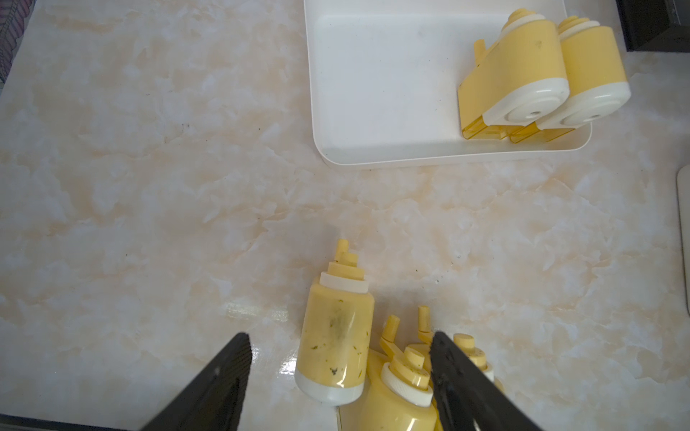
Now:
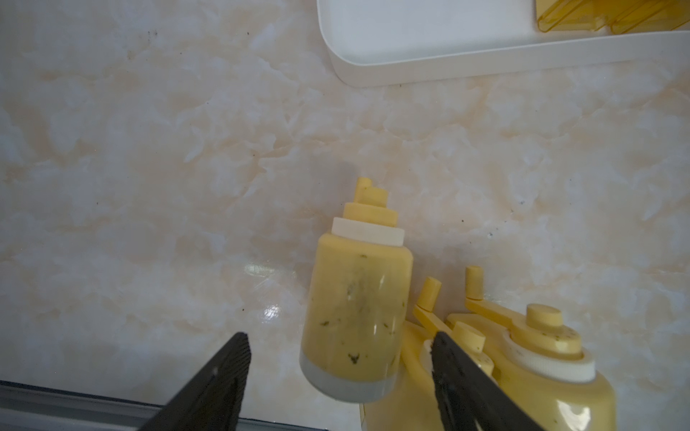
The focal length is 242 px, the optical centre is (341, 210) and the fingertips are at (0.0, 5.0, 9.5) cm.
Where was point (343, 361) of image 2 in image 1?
[327, 373]
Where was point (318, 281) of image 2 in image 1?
[310, 318]
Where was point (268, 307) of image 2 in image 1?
[264, 342]
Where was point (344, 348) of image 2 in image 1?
[327, 364]
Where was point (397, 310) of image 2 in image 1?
[363, 337]
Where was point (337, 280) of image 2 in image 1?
[323, 317]
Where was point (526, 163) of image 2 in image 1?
[460, 227]
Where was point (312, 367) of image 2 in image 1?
[304, 379]
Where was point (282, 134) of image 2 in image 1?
[281, 203]
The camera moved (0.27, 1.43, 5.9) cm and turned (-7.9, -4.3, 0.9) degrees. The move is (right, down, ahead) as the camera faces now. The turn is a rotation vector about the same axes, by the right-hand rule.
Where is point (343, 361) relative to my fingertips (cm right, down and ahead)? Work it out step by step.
Same point in image 1: (327, 373)
Lens distortion: small, but non-square pixels can throw off triangulation
Estimated depth ≈ 9.6 cm
Right of the camera ≈ 0.1 cm
Down from the camera ≈ 5.6 cm
Offset = (right, down, depth) − fingertips = (0.1, 5.6, 9.6) − (0.0, 5.0, 9.5) = (0.1, 0.6, 0.1) cm
Between the fingers? yes
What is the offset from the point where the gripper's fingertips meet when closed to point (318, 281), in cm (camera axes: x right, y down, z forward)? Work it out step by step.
Same point in image 1: (310, 318)
Lens distortion: small, but non-square pixels can throw off triangulation
Estimated depth ≈ 10.4 cm
Right of the camera ≈ -1.0 cm
Down from the camera ≈ 2.9 cm
Offset = (right, down, depth) − fingertips = (-1.0, 2.9, 10.4) − (0.0, 5.0, 9.5) = (-1.0, -2.1, 0.9) cm
Between the fingers? no
